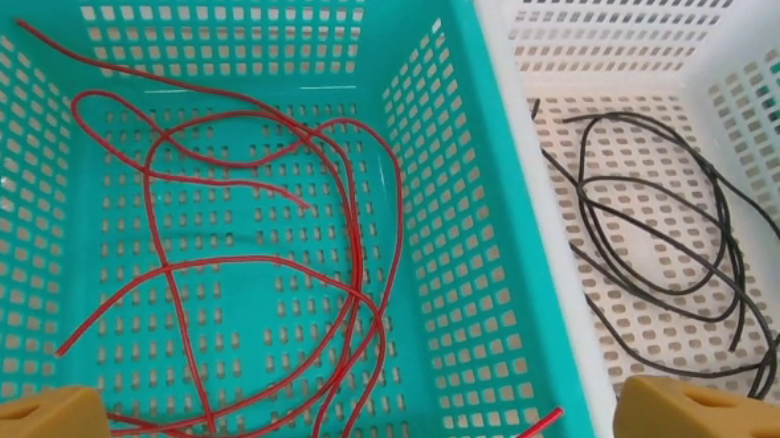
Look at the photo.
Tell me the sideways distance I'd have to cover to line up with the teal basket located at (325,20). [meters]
Left by 0.019m.
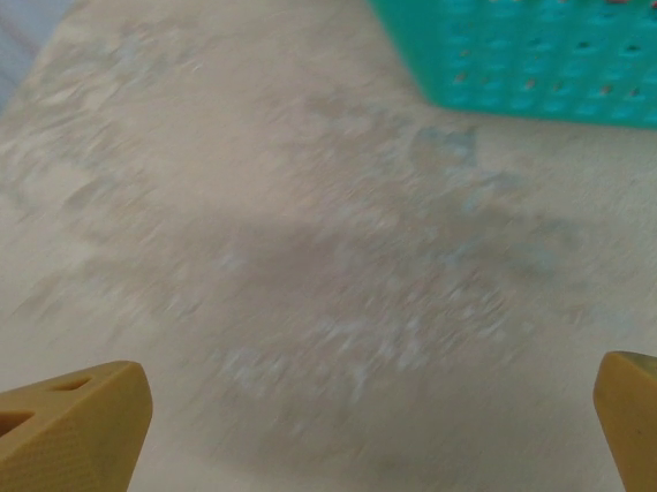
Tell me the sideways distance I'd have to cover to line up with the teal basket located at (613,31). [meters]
Right by 0.057m.
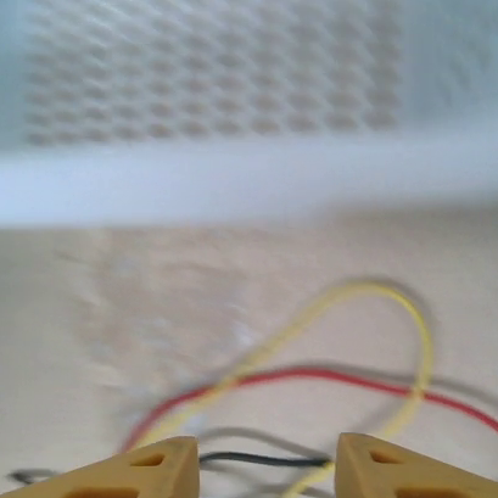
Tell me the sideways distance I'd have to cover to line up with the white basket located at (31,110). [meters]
Left by 0.111m.
